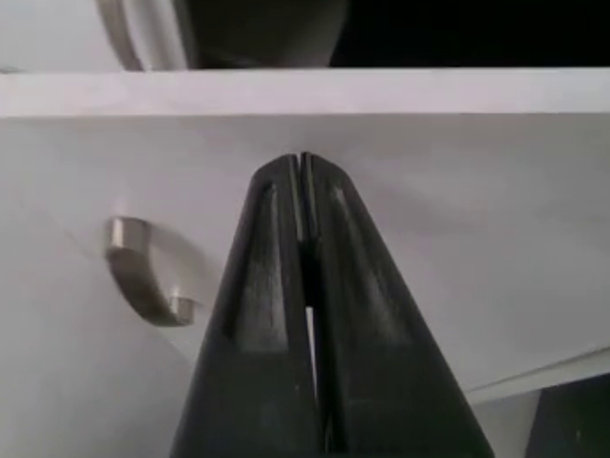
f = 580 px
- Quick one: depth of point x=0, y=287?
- about 39.5in
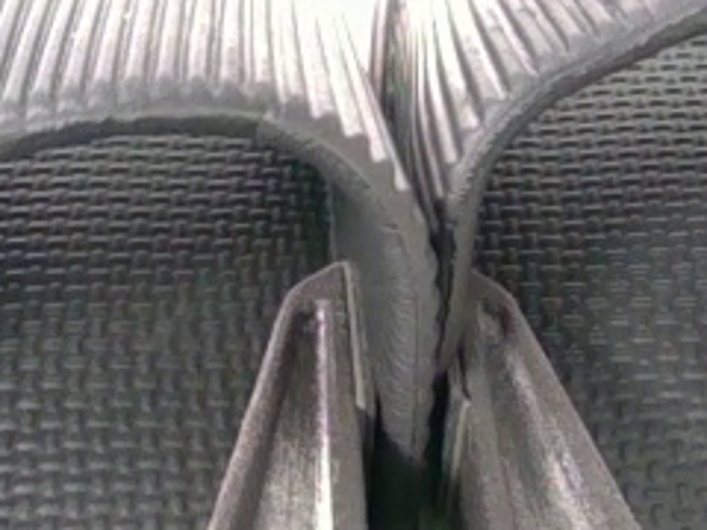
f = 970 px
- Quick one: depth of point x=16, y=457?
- about 5.3in
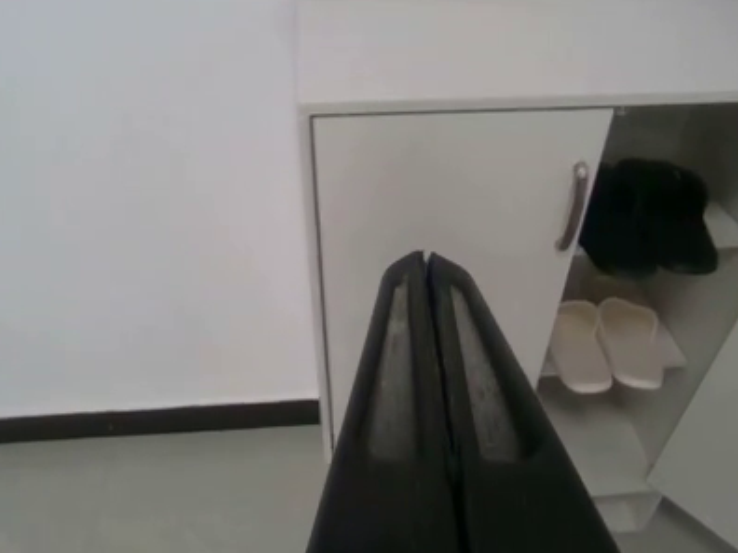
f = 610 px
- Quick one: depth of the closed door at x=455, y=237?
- about 23.7in
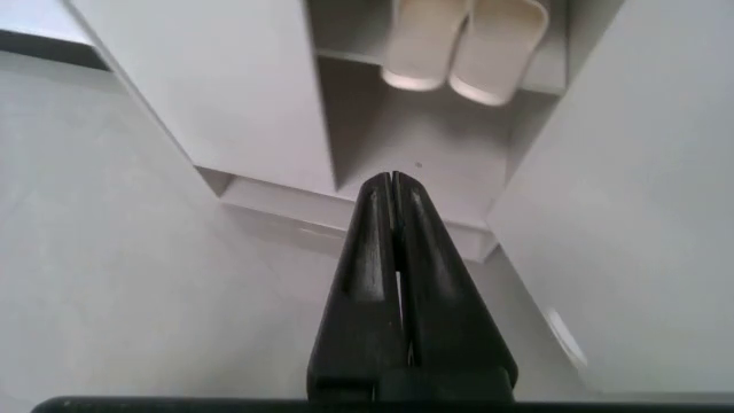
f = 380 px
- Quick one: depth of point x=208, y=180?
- about 33.3in
